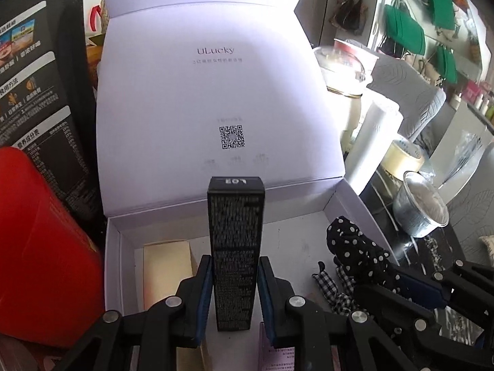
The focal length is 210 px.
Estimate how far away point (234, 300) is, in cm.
11.8
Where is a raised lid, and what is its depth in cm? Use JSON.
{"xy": [199, 96], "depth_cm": 15.3}
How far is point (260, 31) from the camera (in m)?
0.160
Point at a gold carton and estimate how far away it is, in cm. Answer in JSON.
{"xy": [169, 267], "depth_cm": 13.5}
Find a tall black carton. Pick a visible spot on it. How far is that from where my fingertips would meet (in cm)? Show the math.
Where the fingertips would meet: pixel (232, 262), depth ≈ 13.1 cm
Tall black carton: pixel (236, 249), depth ≈ 9.9 cm
Forward = object depth − fingertip depth = 9.9 − 13.1 = -3.2 cm
Right of the fingertips ≈ 0.2 cm
Down from the fingertips ≈ -1.5 cm
Straight-line distance = √(forward² + right² + down²) = √((-3.2)² + 0.2² + (-1.5)²) = 3.5 cm
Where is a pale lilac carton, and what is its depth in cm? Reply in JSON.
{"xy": [276, 362], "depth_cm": 12.1}
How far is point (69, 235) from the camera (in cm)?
9.1
